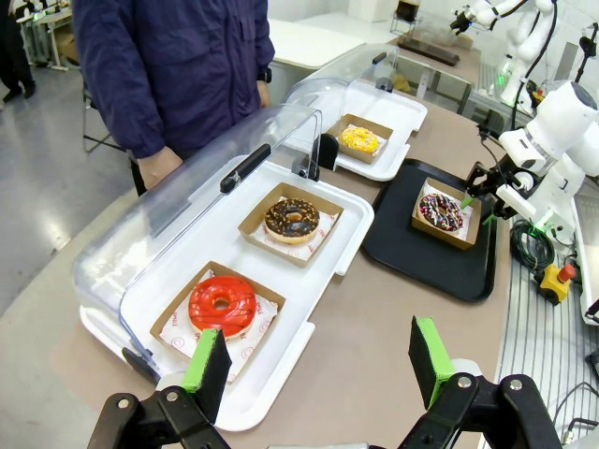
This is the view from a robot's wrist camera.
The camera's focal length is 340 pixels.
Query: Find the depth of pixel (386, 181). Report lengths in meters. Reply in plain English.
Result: 0.71 m, roughly.
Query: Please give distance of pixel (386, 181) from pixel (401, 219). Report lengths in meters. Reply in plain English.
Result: 0.11 m
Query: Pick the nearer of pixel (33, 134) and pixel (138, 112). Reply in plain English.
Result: It's pixel (138, 112).
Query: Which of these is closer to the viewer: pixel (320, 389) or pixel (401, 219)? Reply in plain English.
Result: Going with pixel (320, 389).
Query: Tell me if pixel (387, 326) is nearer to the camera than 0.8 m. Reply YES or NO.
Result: YES.
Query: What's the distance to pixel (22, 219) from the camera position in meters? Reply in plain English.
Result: 1.58 m or so.
